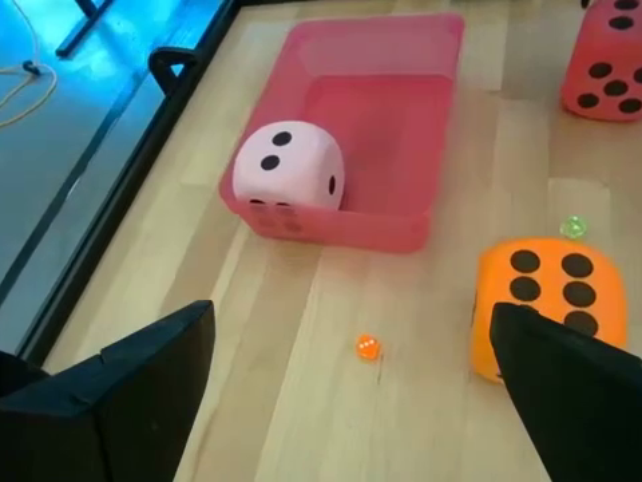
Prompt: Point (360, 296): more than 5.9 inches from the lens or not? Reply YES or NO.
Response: YES

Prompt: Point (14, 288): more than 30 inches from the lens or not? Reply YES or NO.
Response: YES

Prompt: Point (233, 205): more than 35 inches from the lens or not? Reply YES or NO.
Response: NO

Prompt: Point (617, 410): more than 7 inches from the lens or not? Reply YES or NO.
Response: NO

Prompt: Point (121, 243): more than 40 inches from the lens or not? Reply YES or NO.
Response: NO

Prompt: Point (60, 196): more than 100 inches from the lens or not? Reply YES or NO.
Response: NO

